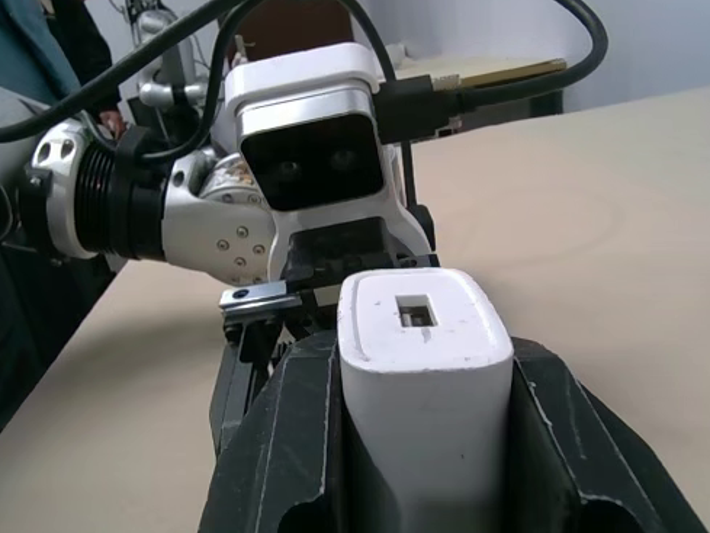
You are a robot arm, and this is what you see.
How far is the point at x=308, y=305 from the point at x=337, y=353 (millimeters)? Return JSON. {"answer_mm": 92}
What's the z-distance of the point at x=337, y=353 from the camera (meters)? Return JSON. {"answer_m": 0.080}
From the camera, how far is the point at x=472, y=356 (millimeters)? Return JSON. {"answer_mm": 68}
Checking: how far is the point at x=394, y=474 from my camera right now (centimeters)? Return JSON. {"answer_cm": 7.0}
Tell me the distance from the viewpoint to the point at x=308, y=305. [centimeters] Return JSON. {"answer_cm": 17.1}
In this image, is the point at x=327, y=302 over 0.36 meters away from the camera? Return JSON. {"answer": false}
